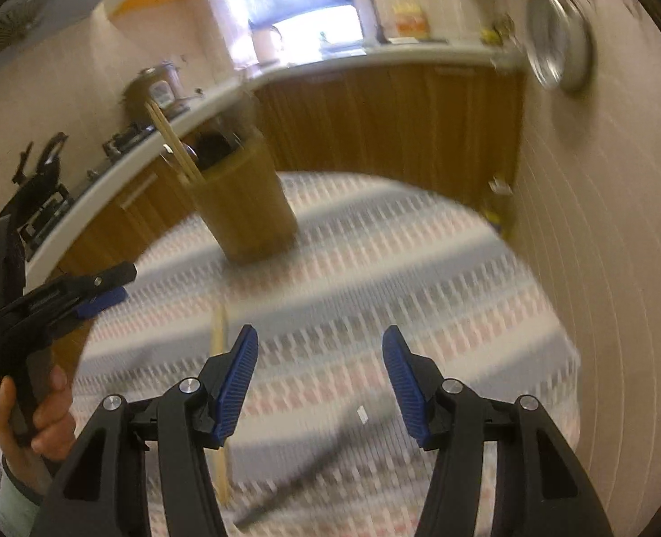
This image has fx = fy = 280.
- closest to lens, the striped cloth at (436,261) or the pale chopstick at (222,474): The pale chopstick.
- the point at (281,314) depth value: 0.252 m.
- the point at (125,349) distance to camera: 0.260 m.
- camera range to the point at (294,52): 1.248 m.
- depth difference (the point at (108,229) farther than the point at (256,293)): 0.243 m.
